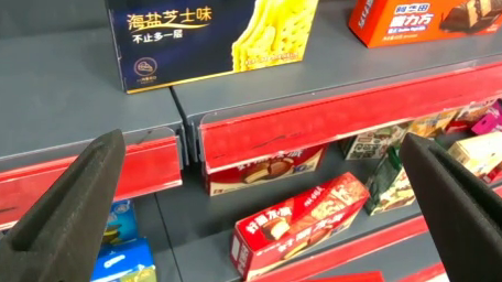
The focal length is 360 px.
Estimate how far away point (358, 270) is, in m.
1.01
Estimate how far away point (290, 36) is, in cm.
28.9
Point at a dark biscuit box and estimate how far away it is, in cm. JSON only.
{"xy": [213, 12], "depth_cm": 24.9}
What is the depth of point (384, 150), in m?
0.78
